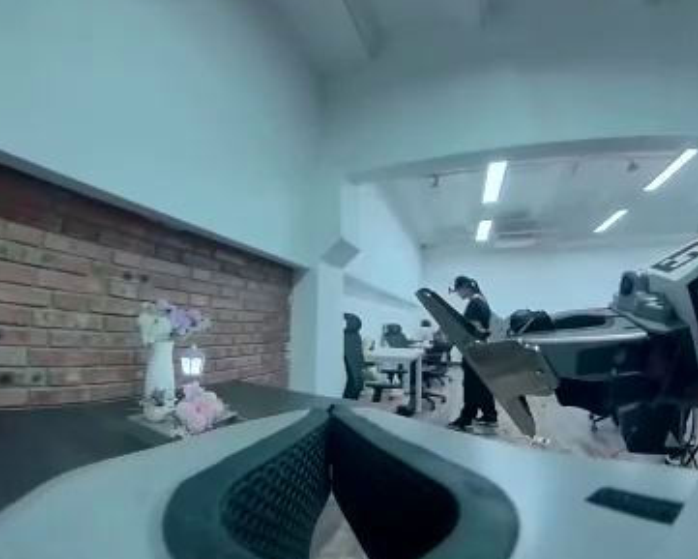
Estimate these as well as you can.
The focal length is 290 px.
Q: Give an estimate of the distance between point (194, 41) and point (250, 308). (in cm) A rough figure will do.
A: 136 centimetres
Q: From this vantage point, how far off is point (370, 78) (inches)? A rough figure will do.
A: Roughly 80 inches.
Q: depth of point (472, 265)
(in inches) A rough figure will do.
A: Close to 218 inches.
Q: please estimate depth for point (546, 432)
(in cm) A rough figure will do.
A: The depth is 239 centimetres.
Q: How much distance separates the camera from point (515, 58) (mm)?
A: About 1631 millimetres.
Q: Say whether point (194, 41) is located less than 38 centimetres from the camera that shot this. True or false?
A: False
